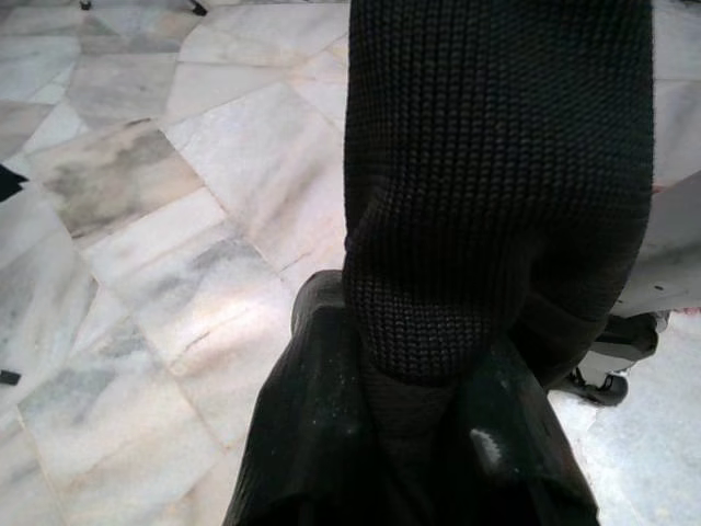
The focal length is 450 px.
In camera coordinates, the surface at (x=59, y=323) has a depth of 898 mm.
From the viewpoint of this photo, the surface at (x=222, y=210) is 956 mm away.
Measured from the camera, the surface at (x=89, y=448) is 789 mm away.
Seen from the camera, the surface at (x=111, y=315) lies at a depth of 890 mm.
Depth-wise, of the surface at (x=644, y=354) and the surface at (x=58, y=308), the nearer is the surface at (x=644, y=354).
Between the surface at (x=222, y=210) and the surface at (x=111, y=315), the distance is 308 mm.
